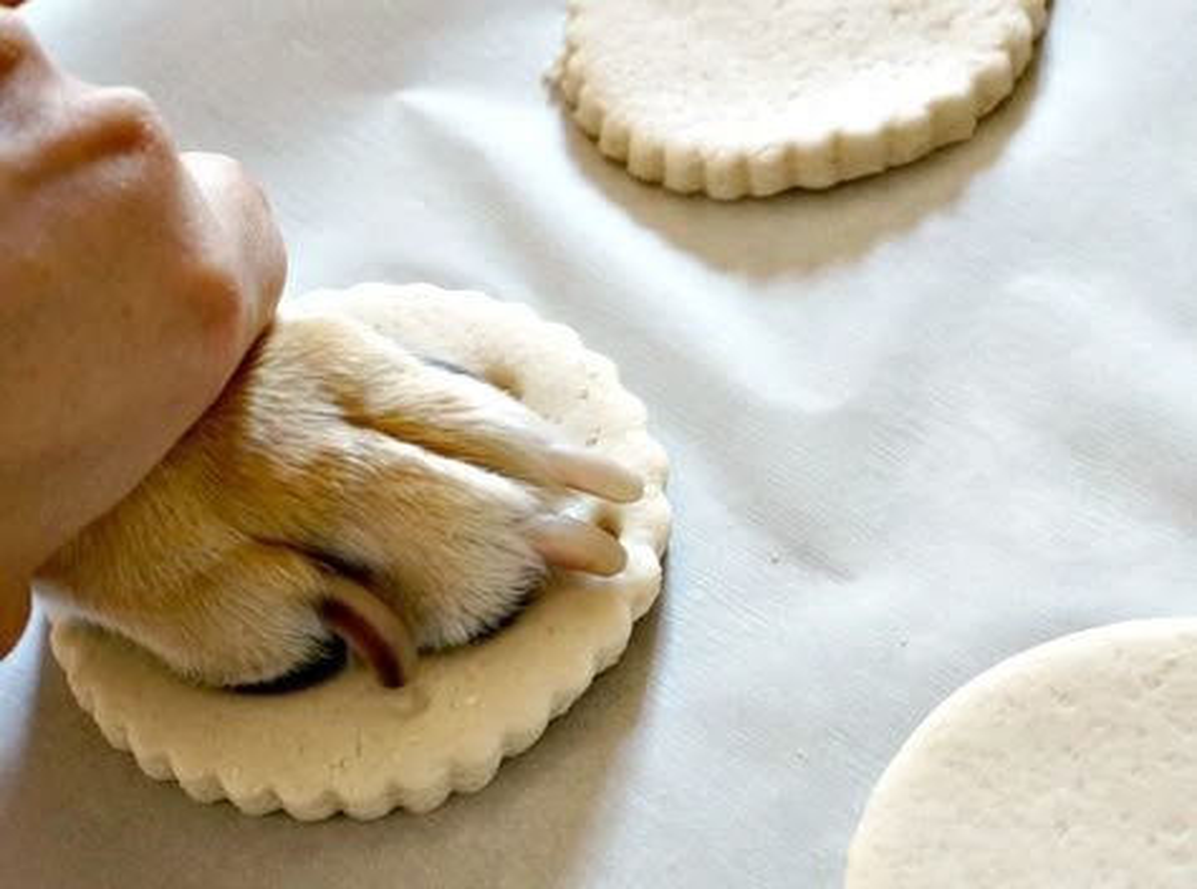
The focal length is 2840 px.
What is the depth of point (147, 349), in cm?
37.9
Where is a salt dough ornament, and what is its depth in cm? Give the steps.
Pixel: (450, 685)
Edge pixels: (203, 801), (632, 397)
Span in pixels = √((632 - 203)² + (801 - 397)²) = 589 px
Physical span ≈ 8.2 cm
Depth = focal length · physical span / span in pixels = 2840 · 8.2 / 589 = 39.5 cm
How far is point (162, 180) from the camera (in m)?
0.383
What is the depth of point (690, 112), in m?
0.469
